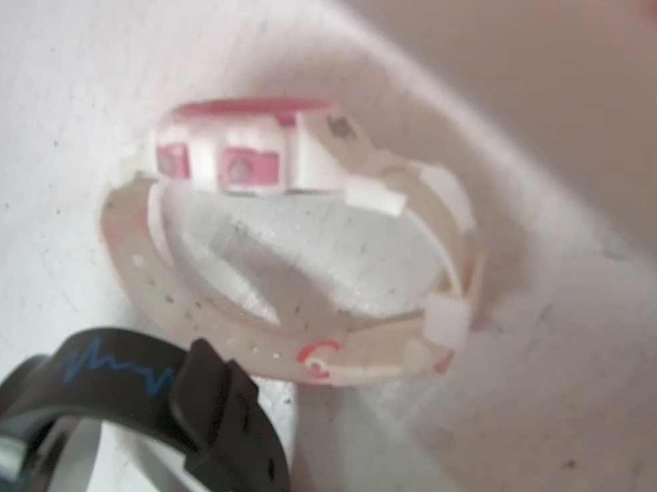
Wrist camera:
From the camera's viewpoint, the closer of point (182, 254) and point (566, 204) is point (566, 204).
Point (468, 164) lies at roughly 0.08 metres from the camera.
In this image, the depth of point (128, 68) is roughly 0.10 metres.
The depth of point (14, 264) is 0.12 metres.
